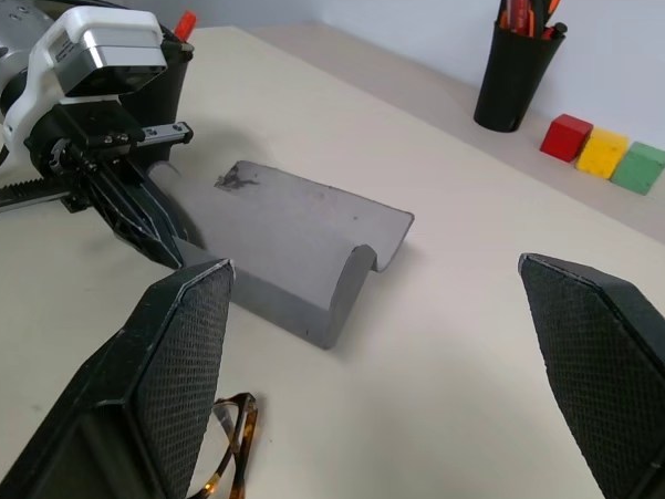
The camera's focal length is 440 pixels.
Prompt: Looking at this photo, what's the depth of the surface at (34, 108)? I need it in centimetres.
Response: Depth: 22.0 centimetres.

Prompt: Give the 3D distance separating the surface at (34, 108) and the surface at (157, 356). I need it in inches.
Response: 8.6 inches or so.

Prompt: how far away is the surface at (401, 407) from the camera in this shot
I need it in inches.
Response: Somewhere near 9.2 inches.

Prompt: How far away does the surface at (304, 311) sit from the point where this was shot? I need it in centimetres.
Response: Its depth is about 24.6 centimetres.

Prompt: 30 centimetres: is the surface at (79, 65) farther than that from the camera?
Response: No.

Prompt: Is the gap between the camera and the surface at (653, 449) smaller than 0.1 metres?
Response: Yes.

